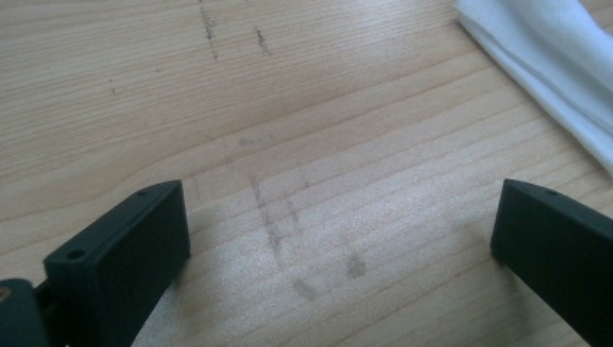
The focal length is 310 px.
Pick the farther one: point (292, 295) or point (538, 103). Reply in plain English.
That would be point (538, 103).
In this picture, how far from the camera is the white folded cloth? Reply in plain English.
About 12.5 cm.
